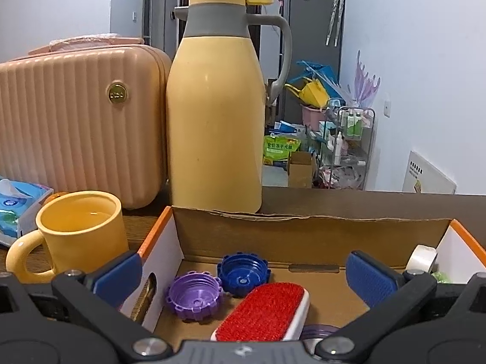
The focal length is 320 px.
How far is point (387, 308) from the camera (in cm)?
7.4
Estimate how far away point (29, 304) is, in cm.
6.7
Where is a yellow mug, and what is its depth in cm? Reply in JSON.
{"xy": [83, 234], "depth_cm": 26.7}
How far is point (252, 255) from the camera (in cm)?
33.3
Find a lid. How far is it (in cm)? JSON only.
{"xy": [242, 273], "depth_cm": 31.9}
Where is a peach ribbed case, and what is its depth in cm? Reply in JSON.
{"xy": [58, 133], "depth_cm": 39.6}
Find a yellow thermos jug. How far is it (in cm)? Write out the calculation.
Location: (218, 96)
Opposite edges: (167, 94), (265, 105)
Span in the image = √((265 − 167)² + (105 − 94)²) = 99 px
Real span ≈ 13.1 cm
Distance from the camera = focal length × real span ÷ span in the image = 320 × 13.1 ÷ 99 = 42.3 cm
